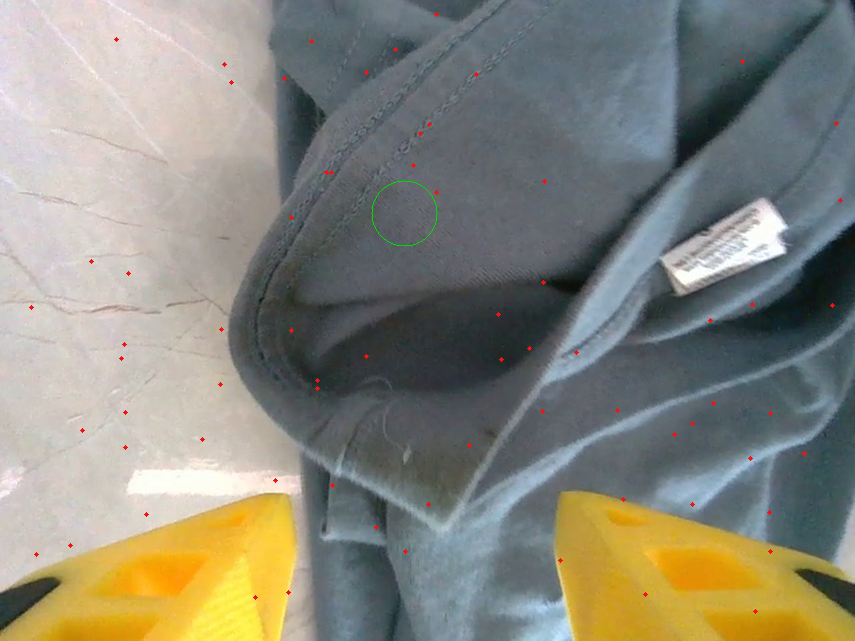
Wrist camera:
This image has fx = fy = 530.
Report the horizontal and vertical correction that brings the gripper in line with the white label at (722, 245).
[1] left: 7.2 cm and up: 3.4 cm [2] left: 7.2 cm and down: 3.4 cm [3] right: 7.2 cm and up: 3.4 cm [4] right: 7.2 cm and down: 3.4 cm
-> [3]
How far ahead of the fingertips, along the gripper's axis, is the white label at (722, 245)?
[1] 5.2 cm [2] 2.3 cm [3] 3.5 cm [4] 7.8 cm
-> [1]
